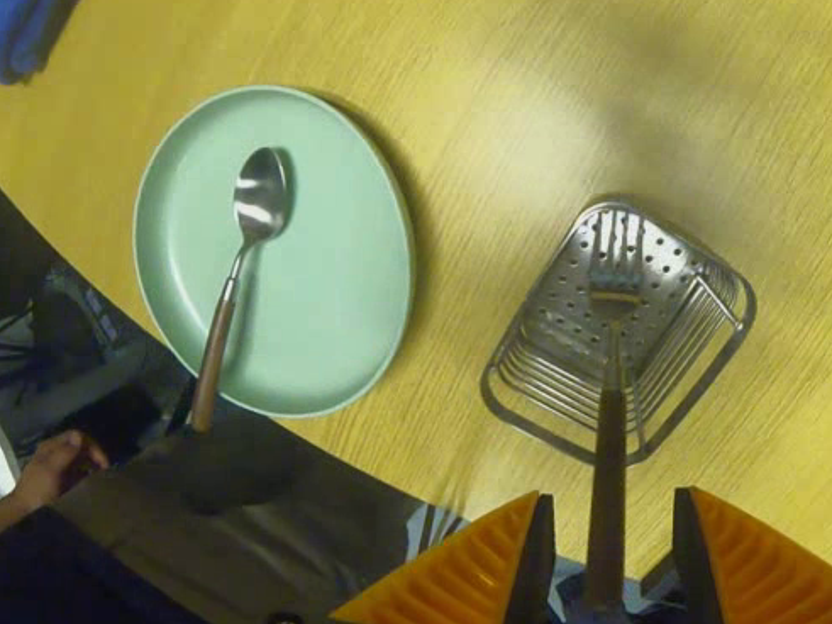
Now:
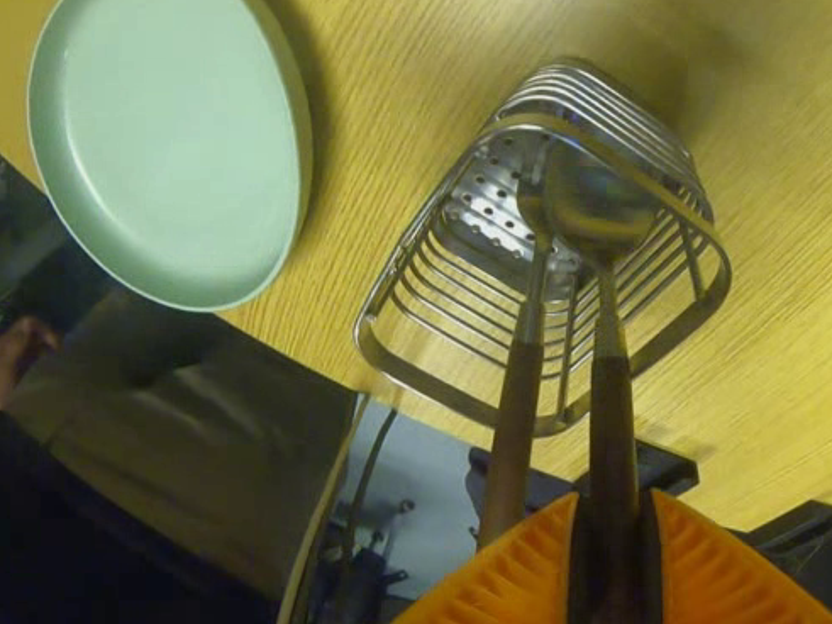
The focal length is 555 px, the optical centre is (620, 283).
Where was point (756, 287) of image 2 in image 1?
[780, 367]
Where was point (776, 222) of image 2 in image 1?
[786, 309]
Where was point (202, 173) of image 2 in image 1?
[302, 295]
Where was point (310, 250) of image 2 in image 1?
[401, 369]
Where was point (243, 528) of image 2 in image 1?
out of view
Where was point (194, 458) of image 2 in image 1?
[256, 580]
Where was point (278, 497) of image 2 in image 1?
out of view
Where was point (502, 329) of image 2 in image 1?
[574, 426]
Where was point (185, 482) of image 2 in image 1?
[247, 599]
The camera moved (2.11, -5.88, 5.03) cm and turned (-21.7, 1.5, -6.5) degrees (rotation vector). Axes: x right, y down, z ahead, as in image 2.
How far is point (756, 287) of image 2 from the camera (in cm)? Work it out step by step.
Match in image 1: (780, 367)
Lens distortion: too large to triangulate
Estimated depth ≈ 27.0 cm
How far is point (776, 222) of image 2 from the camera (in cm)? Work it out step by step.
Match in image 1: (786, 309)
Lens distortion: too large to triangulate
Estimated depth ≈ 24.8 cm
